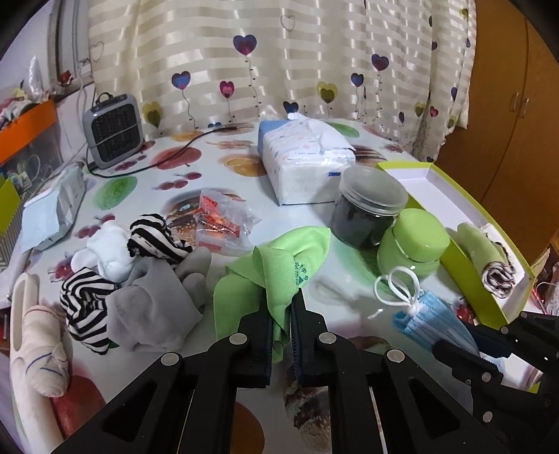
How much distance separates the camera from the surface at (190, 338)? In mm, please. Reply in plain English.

The surface at (190, 338) sits 139 millimeters from the camera.

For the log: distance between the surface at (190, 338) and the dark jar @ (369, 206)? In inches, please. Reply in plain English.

The estimated distance from the dark jar @ (369, 206) to the surface at (190, 338) is 7.1 inches.

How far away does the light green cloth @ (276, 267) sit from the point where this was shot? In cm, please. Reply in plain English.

The distance between the lens and the light green cloth @ (276, 267) is 10.0 centimeters.

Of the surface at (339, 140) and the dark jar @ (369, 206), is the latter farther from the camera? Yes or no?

no

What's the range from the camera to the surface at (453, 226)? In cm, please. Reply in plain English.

The surface at (453, 226) appears at a camera distance of 24.8 centimeters.

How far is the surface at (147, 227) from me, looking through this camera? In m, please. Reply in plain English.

The depth of the surface at (147, 227) is 0.127 meters.

